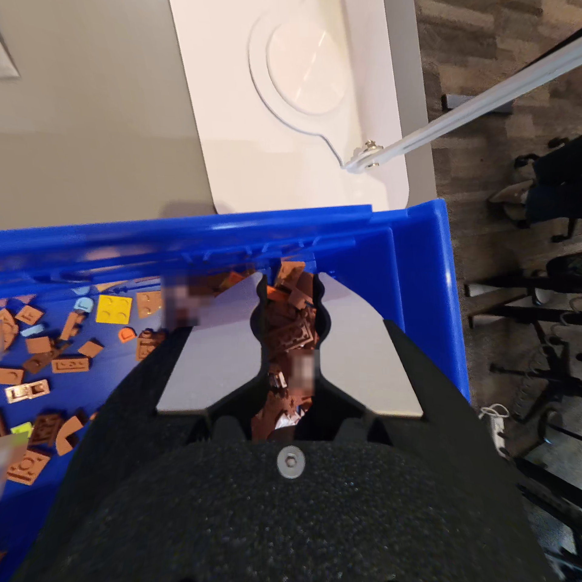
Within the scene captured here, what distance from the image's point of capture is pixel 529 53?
1.534m

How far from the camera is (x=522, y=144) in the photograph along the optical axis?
5.045 ft

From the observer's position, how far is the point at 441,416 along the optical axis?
0.207 feet

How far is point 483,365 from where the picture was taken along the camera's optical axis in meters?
1.482

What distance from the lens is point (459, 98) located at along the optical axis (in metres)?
1.302

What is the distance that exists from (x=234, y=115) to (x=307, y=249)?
0.112 m

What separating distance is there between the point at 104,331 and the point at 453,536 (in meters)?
0.173

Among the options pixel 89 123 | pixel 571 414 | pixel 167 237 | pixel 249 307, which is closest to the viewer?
pixel 167 237

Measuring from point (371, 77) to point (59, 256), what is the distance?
0.247 m

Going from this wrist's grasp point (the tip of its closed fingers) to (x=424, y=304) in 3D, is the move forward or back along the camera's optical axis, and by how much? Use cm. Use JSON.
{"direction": "back", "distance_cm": 3.4}

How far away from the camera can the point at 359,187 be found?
20.0cm

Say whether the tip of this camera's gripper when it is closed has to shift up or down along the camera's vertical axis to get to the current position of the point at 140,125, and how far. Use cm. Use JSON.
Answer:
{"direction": "up", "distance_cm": 9.4}

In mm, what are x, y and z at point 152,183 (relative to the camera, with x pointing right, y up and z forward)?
(-87, 68, 154)

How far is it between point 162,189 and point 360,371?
15.9 cm

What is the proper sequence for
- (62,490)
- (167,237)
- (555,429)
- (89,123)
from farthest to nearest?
(555,429)
(89,123)
(167,237)
(62,490)

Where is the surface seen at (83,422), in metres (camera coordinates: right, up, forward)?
(-0.119, -0.075, 0.140)

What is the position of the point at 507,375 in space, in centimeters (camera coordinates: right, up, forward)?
(138.5, -54.1, 155.9)

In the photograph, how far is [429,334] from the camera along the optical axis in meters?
0.112

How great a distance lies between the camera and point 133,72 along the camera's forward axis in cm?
14.8

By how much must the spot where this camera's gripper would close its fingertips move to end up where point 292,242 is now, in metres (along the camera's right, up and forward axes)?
(0.001, 0.013, -0.040)

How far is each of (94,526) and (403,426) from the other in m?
0.065

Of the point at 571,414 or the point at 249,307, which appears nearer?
the point at 249,307

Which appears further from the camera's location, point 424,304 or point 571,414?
point 571,414

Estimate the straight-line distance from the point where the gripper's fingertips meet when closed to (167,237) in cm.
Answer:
8.3

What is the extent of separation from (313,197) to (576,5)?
3126mm

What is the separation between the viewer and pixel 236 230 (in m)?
0.075

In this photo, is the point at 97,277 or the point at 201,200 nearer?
the point at 97,277
